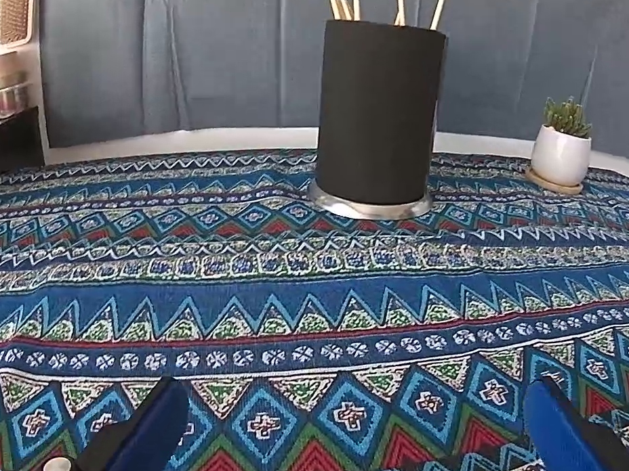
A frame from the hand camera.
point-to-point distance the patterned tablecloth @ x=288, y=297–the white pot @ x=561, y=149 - 15.8 in
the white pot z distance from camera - 18.1 in
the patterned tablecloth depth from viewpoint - 9.6 in
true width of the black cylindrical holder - 3.8 in
